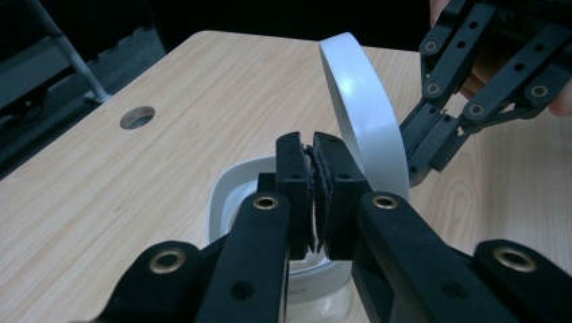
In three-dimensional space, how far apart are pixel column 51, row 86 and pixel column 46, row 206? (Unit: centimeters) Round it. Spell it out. one hundred ninety-five centimetres
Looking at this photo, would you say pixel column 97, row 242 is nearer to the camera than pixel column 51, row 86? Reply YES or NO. YES
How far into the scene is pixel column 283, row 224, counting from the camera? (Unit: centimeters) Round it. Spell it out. seven centimetres
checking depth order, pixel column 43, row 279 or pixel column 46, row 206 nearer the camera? pixel column 43, row 279
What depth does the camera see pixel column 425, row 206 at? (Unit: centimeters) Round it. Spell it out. twenty-five centimetres
